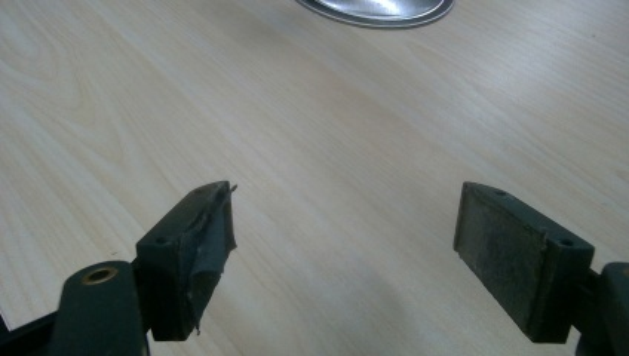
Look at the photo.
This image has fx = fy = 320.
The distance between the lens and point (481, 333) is 12.9 cm.
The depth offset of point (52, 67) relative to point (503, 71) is -3.5 cm.
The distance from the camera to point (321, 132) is 17.8 cm.
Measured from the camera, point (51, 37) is 20.1 cm away.
